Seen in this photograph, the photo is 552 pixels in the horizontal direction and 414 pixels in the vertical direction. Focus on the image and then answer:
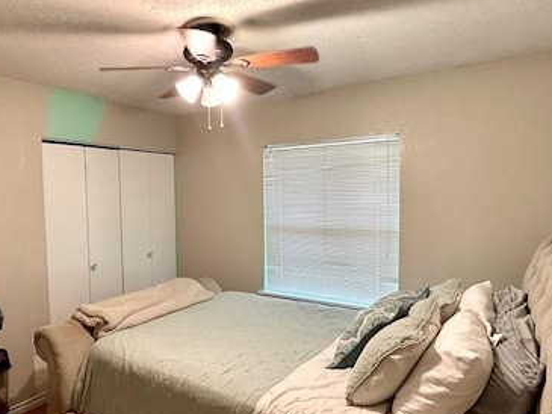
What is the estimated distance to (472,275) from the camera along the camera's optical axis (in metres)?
3.07

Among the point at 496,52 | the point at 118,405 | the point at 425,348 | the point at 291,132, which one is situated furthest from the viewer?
the point at 291,132

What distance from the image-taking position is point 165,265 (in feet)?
13.0

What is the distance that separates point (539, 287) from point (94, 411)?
7.28 feet

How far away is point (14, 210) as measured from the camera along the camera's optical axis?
252 centimetres

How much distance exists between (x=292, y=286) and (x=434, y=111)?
1.77 meters

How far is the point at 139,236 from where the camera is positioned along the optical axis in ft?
11.9

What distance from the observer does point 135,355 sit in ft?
6.56

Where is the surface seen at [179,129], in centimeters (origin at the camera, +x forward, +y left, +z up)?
(400, 101, 79)

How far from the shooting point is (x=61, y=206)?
2.88 m

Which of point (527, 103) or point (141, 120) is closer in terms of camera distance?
point (527, 103)

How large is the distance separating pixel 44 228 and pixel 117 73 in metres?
1.26

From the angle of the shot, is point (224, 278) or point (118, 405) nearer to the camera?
point (118, 405)

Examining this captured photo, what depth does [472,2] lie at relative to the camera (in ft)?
6.76

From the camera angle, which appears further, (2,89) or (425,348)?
(2,89)

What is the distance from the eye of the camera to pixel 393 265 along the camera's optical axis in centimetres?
329

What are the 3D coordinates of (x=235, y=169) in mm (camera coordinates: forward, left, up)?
(3772, 416, 342)

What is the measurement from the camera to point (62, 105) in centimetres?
284

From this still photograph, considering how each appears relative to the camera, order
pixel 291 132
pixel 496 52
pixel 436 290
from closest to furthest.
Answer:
pixel 436 290 < pixel 496 52 < pixel 291 132

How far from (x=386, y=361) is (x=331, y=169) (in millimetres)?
2078

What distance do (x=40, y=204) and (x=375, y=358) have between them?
8.02 feet

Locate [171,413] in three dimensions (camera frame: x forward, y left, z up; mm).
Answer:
(1791, 493, -959)

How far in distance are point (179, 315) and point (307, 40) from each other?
190cm
